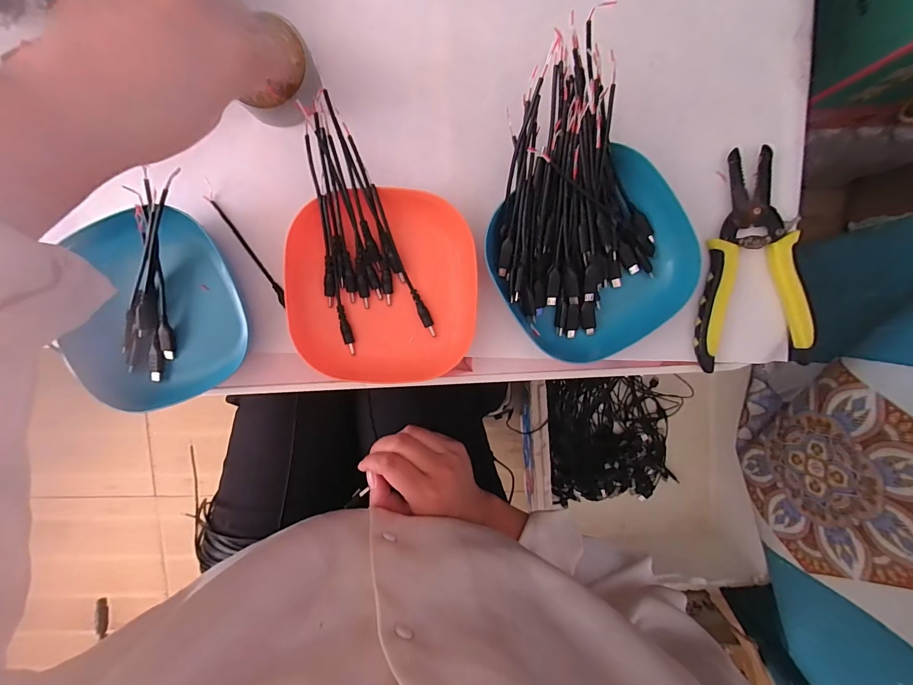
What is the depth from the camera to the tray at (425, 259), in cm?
29.7
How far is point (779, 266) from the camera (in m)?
0.29
